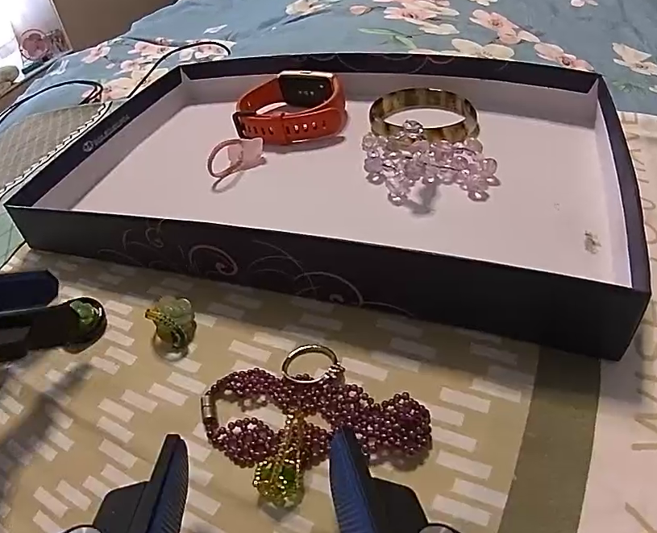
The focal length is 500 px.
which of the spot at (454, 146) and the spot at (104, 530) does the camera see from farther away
The spot at (454, 146) is further away.
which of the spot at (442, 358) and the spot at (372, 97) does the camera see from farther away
The spot at (372, 97) is further away.
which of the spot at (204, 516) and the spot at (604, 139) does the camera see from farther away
The spot at (604, 139) is further away.
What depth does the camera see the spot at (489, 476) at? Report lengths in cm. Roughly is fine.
Roughly 12 centimeters from the viewpoint.
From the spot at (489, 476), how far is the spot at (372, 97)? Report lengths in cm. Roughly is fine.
Estimated: 25 centimeters.
